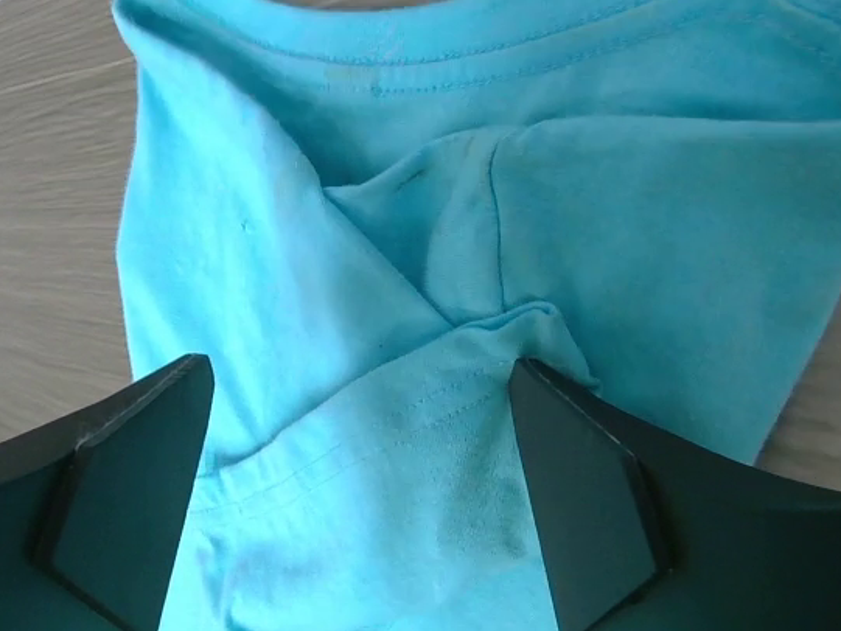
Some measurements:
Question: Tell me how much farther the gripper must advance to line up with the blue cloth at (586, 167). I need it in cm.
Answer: 1.8 centimetres

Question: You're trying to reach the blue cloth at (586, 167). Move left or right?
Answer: right

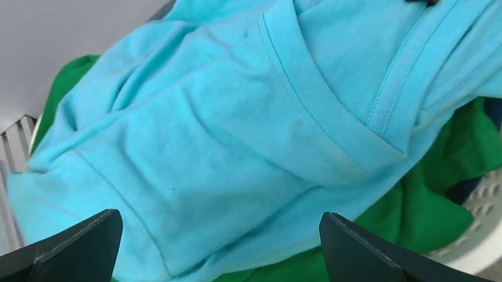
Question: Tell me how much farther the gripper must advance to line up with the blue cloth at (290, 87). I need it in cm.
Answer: 6.6 centimetres

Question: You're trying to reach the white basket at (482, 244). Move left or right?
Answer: right

